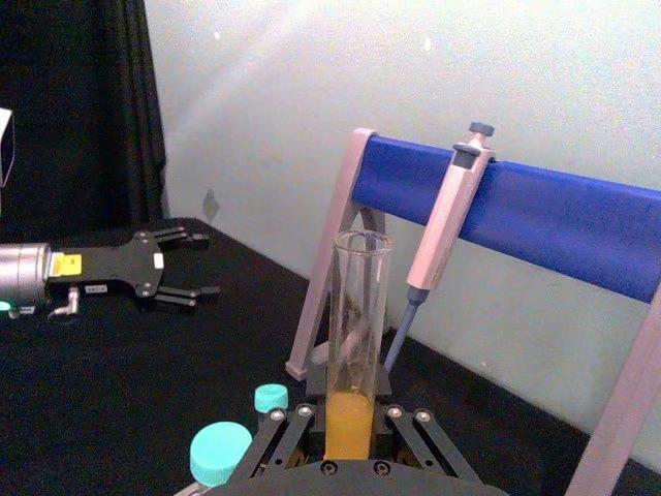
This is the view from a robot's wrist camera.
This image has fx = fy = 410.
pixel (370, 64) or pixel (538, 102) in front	Pixel (538, 102)
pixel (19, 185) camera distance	0.818 m
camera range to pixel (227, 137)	0.761 m
